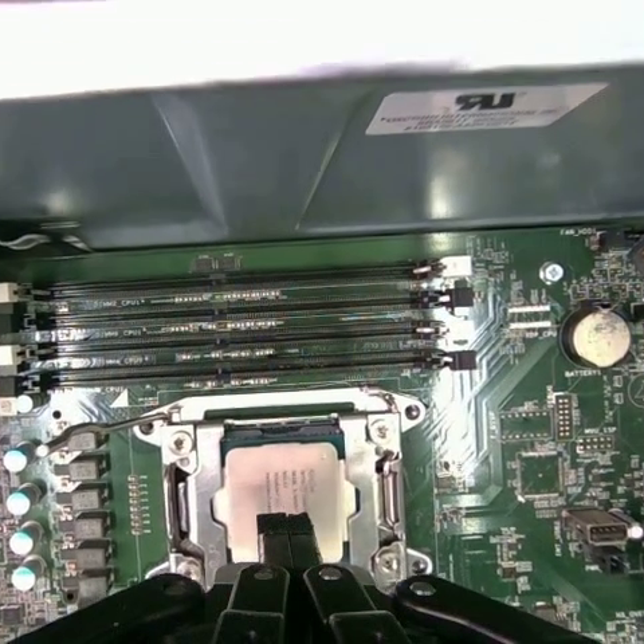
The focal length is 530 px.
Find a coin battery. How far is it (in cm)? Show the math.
Position in the image: (593, 334)
Endpoints: (568, 315), (624, 360)
Apparent size = sqrt((624 - 568)^2 + (360 - 315)^2) = 72 px
Real size: about 2.4 cm
Depth = focal length * real size / apparent size = 530 * 2.4 / 72 = 17.7 cm
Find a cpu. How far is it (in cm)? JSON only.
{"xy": [283, 472], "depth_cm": 18.1}
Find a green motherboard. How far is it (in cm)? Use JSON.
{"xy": [526, 455], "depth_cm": 19.0}
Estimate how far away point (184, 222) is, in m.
0.16
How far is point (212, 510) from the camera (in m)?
0.18
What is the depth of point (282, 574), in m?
0.11
